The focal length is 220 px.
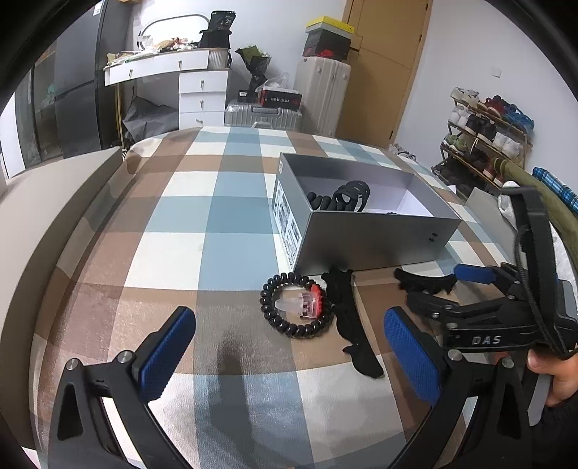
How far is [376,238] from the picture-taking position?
168 millimetres

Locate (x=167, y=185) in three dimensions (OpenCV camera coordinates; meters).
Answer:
(-0.154, -0.078, 0.244)

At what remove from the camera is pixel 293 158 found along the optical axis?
20.5 centimetres

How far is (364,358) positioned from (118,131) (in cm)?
207.2

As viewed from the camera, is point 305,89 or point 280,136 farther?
point 305,89

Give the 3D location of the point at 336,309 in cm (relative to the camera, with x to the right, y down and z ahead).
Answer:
(3.4, 4.6, 15.4)

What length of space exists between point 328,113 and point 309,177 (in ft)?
4.874

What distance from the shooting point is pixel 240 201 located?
24.0cm

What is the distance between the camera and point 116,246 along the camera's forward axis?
16.2cm

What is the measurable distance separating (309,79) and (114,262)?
5.222 ft

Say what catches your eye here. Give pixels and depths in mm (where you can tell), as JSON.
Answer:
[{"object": "black hair clip", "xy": [347, 318], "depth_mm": 149}, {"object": "black coil hair tie", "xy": [294, 310]}, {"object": "checked cloth", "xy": [202, 217], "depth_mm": 212}]

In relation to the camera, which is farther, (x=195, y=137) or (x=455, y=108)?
(x=455, y=108)

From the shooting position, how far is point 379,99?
1741 millimetres

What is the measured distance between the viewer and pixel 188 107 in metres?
1.215

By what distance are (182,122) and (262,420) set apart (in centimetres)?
172.5

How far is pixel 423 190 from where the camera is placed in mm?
239

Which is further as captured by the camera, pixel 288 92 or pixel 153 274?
pixel 288 92

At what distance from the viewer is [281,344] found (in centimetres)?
13.6
